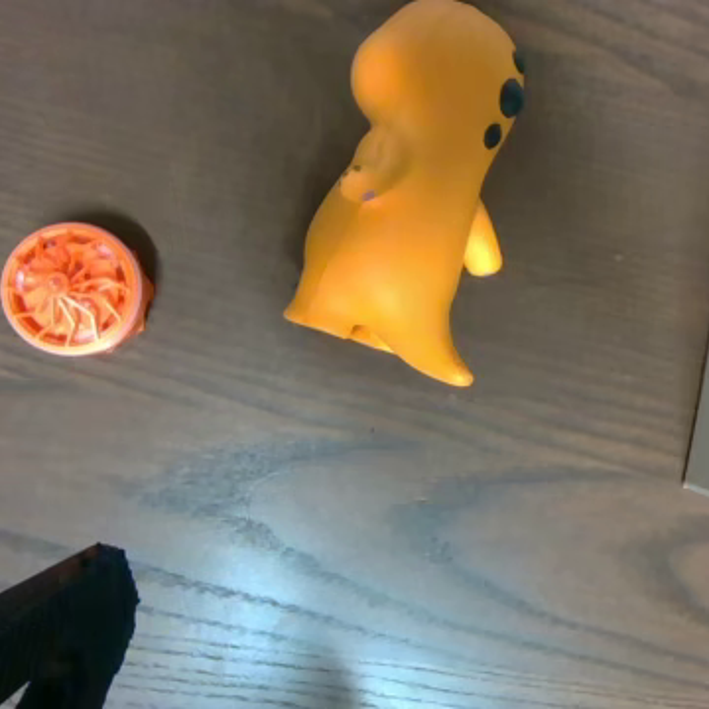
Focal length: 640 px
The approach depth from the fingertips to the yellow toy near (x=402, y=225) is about one hundred forty-six millimetres.
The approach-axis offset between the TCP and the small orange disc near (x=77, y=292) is one hundred sixty millimetres.
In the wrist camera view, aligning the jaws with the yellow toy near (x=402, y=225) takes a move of eight millimetres left and fifteen millimetres up.
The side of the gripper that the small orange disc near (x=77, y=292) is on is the left.
